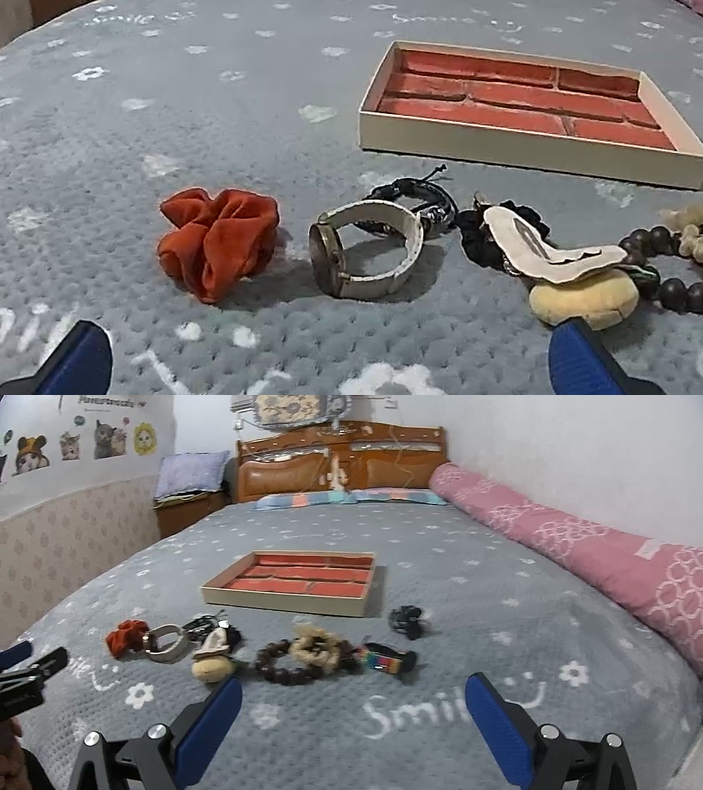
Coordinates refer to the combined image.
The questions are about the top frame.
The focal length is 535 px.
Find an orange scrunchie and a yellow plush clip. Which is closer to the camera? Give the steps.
Orange scrunchie: at (218, 239), depth ≈ 29.0 cm
Yellow plush clip: at (582, 296), depth ≈ 24.8 cm
Comparison: 24.8 < 29.0
Closer: yellow plush clip
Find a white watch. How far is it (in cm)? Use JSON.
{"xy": [367, 250], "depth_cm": 34.9}
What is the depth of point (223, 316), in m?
0.28
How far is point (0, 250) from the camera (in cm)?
32.6
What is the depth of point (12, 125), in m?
0.52
